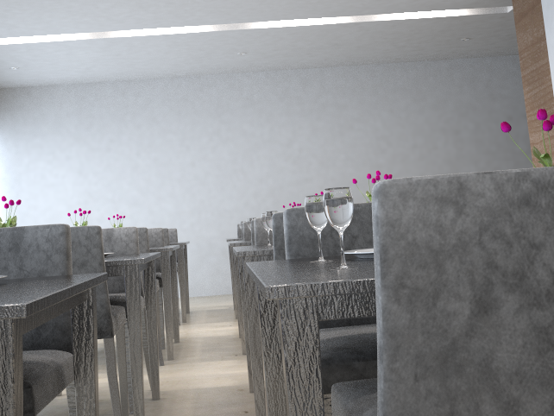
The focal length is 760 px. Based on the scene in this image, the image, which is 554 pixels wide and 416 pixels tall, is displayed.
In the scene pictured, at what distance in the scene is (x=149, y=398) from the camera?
11.4 ft

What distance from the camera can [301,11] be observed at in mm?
6361

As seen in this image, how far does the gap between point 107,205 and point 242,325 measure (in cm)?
448

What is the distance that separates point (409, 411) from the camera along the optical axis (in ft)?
2.97

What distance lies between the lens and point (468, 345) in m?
0.90

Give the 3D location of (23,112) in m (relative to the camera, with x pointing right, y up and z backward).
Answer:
(-2.90, 1.08, -8.53)

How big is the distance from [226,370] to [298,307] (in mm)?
3020

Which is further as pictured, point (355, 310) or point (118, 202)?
point (118, 202)

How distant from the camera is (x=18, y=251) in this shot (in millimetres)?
1948

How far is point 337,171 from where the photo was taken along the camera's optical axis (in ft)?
28.8

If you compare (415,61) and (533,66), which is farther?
(415,61)

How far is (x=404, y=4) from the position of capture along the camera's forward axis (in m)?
6.42

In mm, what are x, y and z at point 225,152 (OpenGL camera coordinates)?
(-587, 636, -8699)

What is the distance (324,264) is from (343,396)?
0.32 metres

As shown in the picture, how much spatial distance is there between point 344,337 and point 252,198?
6.98m

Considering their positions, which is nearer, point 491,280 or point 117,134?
point 491,280

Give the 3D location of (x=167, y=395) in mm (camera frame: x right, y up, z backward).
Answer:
(-491, -833, -3512)

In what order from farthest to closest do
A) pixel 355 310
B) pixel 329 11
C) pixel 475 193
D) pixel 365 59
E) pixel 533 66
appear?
1. pixel 365 59
2. pixel 329 11
3. pixel 533 66
4. pixel 355 310
5. pixel 475 193

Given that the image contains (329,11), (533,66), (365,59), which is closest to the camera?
(533,66)

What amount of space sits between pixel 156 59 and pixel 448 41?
3061 mm

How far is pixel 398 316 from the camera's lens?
2.95 ft

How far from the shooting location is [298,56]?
26.6ft

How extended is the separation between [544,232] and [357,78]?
320 inches
